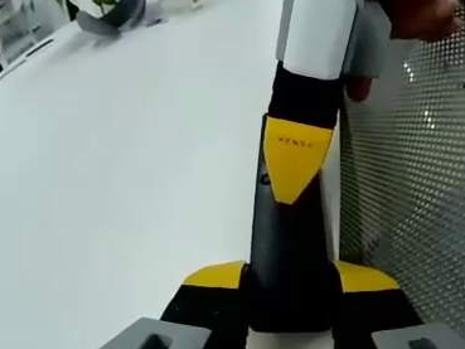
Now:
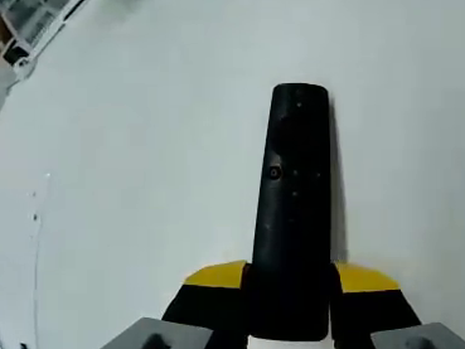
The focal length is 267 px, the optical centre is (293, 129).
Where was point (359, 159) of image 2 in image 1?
[73, 160]
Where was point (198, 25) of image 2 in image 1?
[72, 81]
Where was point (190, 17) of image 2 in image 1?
[74, 75]
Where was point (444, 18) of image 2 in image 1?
[199, 79]
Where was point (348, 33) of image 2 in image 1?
[125, 92]
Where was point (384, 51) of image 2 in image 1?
[134, 102]
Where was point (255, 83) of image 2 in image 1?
[66, 117]
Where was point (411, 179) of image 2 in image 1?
[85, 176]
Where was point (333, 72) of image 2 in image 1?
[99, 114]
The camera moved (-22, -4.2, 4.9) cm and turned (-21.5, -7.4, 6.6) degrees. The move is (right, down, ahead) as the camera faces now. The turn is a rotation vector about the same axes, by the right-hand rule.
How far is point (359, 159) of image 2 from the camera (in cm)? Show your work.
Match in image 1: (73, 160)
Lens distortion: too large to triangulate
Depth ≈ 16.1 cm
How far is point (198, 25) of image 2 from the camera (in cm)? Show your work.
Match in image 1: (72, 81)
Lens distortion: too large to triangulate
Depth ≈ 26.2 cm
